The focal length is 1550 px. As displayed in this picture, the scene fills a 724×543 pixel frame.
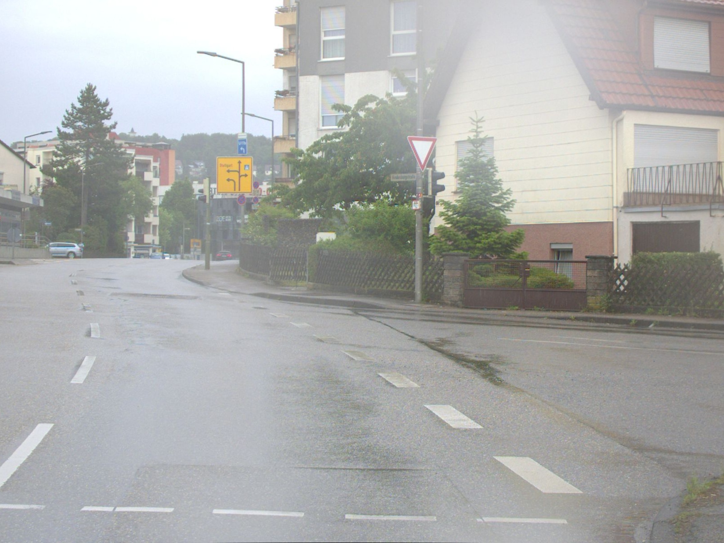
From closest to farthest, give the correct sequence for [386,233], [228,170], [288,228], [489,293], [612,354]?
[612,354] → [489,293] → [386,233] → [288,228] → [228,170]

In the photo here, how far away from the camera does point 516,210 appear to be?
37.5 m

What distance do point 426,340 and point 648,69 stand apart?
49.3 feet

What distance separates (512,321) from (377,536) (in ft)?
63.4

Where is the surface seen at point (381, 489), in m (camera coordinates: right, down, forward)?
(0.12, 1.31, 9.40)

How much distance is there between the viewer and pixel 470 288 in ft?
106

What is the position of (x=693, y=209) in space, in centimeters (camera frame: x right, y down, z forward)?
(687, -128, 3222)

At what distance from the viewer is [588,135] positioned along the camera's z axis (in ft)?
115

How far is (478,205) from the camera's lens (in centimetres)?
3324

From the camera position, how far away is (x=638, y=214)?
3384cm

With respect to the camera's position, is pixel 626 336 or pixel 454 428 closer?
pixel 454 428

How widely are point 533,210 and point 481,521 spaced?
28.8 m

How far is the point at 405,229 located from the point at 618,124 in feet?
20.2

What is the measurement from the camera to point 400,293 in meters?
34.1

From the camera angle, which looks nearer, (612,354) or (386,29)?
(612,354)

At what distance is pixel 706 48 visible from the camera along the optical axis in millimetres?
35711

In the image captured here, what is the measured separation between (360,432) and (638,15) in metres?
25.3

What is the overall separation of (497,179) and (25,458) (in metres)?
23.9

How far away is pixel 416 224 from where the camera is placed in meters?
37.7

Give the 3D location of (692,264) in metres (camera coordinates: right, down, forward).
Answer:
(6.44, -0.14, 30.36)

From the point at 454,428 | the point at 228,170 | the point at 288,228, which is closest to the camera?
the point at 454,428

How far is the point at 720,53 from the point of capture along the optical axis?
3579 centimetres
